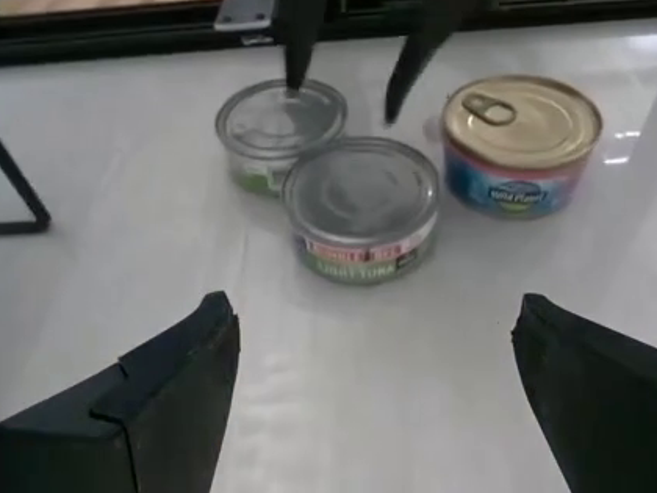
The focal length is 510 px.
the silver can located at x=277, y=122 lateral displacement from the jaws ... left by 0.043 m
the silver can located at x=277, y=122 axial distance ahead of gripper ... 0.229 m
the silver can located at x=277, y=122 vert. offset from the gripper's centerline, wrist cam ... up by 0.013 m
